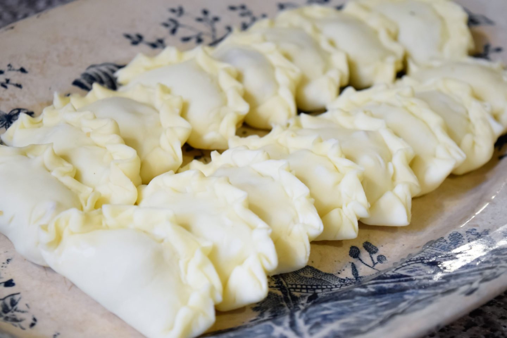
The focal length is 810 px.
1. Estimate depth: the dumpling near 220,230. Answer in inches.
Roughly 15.5 in
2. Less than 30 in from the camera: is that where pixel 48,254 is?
Yes
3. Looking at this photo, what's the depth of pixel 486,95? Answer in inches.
Roughly 20.0 in
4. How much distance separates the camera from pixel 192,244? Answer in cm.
Roughly 38.5 cm
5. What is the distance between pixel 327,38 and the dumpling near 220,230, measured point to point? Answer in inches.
Roughly 7.9 in
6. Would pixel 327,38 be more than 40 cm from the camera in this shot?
Yes
